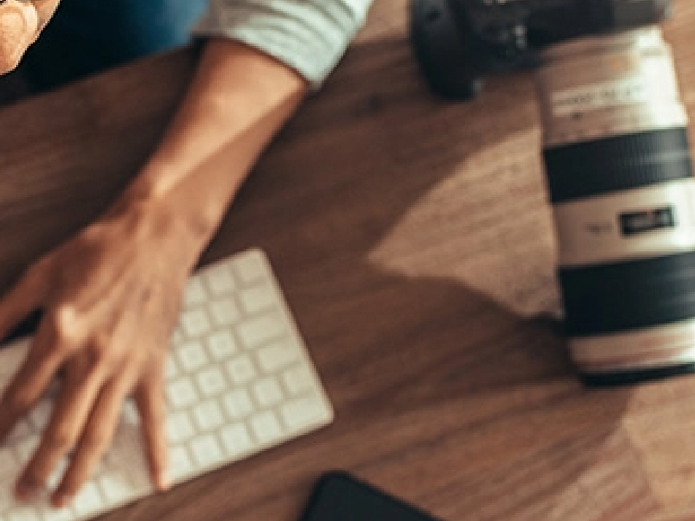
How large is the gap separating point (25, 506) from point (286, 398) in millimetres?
175

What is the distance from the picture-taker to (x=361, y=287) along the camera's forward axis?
82 cm

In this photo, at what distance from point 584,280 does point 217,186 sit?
0.23 m

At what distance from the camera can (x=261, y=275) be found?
81cm

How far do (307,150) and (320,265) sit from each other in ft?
0.26

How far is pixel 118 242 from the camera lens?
0.79m

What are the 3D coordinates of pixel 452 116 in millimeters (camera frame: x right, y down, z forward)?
(68, -95, 848)

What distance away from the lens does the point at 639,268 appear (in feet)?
2.47

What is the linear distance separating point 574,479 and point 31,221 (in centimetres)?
38

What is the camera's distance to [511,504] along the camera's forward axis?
797 mm

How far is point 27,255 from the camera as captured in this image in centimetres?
81

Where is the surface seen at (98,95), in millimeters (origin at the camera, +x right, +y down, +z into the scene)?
(-165, -110, 830)

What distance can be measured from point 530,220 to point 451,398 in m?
0.13

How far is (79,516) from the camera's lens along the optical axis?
761mm

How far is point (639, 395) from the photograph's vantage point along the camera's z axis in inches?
32.4

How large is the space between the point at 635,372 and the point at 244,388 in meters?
0.24

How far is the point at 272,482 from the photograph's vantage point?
785 millimetres

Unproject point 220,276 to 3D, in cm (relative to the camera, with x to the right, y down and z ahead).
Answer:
(-8, 1, 81)
